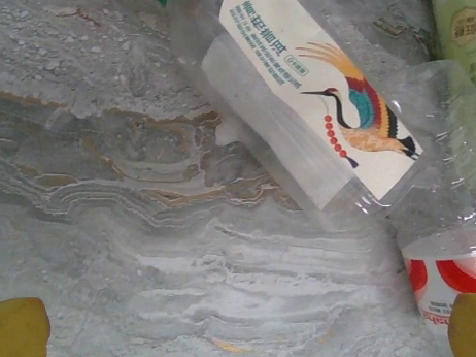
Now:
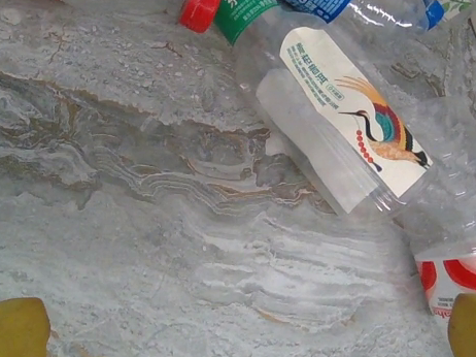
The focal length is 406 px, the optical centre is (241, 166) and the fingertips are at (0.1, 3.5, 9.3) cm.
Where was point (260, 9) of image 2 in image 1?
out of view
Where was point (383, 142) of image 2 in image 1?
[359, 129]
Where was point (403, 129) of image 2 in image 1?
[385, 109]
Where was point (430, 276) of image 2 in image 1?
[420, 276]
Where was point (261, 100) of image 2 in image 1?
[208, 76]
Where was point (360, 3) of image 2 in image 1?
out of view
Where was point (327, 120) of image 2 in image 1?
[285, 103]
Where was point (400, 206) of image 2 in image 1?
[382, 209]
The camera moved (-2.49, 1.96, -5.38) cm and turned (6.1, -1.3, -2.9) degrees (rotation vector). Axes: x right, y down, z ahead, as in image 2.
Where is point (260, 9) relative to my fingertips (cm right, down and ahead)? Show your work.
Same point in image 1: out of view, so can't triangulate
Depth ≈ 25.1 cm
Right of the camera = (x − centre x) × depth / focal length = (260 − 241) × 25.1 / 406 = 1.2 cm
Down from the camera = (y − centre y) × depth / focal length = (9 − 166) × 25.1 / 406 = -9.7 cm
Offset = (right, down, depth) − fingertips = (1.2, -9.7, 25.1) − (0.1, 3.5, 9.3) = (1.1, -13.2, 15.8) cm
Between the fingers? no
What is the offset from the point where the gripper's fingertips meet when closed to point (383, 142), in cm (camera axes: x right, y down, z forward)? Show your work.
Same point in image 1: (359, 129)
Lens distortion: small
Corrected for the turn = (359, 129) rotated by (-6.1, 1.3, 2.9) degrees = (369, 178)
Parallax in y = 178 − 142 = 36 px
Pixels from centre = 178 − 166 = 12 px
Depth = (focal length × move down − pixels from centre × move ahead) / parallax = (406 × 1.96 − 12 × (-5.38)) / 36 = (795.76 − (-64.56)) / 36 = 860.32 / 36 = 23.9 cm
Right of the camera = (x − centre x) × depth / focal length = (383 − 241) × 23.9 / 406 = 8.4 cm
Down from the camera = (y − centre y) × depth / focal length = (142 − 166) × 23.9 / 406 = -1.4 cm
Offset = (right, down, depth) − fingertips = (8.4, -1.4, 23.9) − (0.1, 3.5, 9.3) = (8.3, -4.9, 14.6) cm
Between the fingers? no
